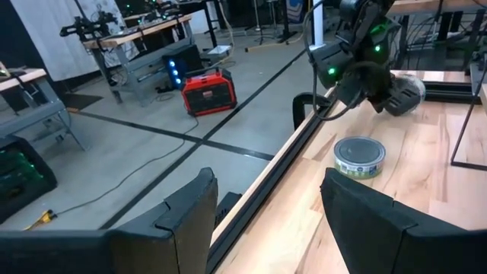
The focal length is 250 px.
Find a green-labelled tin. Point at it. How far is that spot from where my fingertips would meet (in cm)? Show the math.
Where the fingertips would meet: pixel (268, 182), depth ≈ 11.0 cm
Green-labelled tin: pixel (359, 151), depth ≈ 44.2 cm
Forward = object depth - fingertip depth = 44.2 - 11.0 = 33.2 cm
Right of the fingertips ≈ 19.4 cm
Down from the fingertips ≈ 0.2 cm
Distance = √(forward² + right² + down²) = √(33.2² + 19.4² + 0.2²) = 38.5 cm
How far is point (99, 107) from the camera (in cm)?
347.5
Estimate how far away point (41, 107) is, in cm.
209.9
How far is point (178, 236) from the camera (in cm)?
6.1
